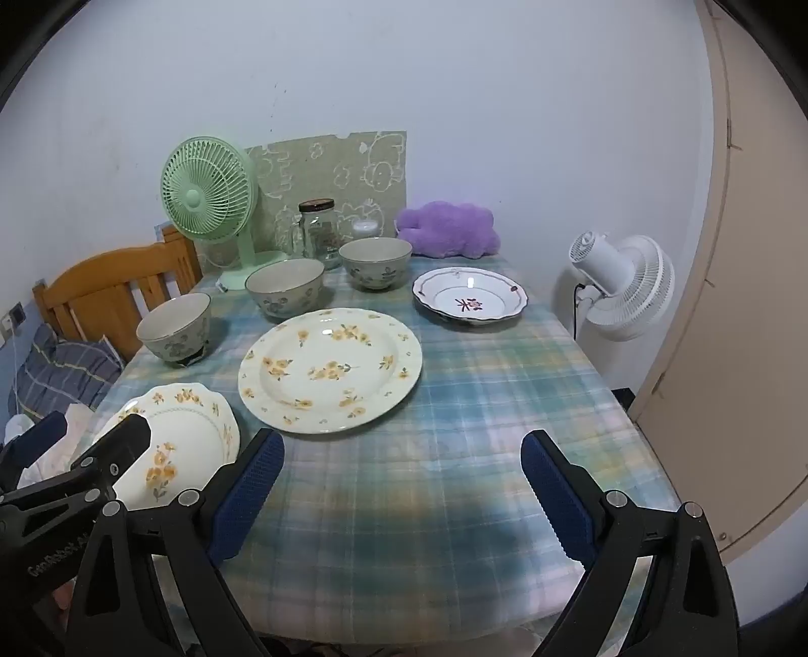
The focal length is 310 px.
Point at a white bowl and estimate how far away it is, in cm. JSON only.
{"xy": [374, 263], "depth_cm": 46.3}
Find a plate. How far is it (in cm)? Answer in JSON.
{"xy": [326, 370], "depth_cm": 35.8}
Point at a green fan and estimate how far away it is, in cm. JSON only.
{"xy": [208, 185], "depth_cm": 40.0}
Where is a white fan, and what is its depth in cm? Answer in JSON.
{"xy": [629, 293], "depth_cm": 57.3}
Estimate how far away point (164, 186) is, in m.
0.402
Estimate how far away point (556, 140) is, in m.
0.575
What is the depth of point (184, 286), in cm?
68.3
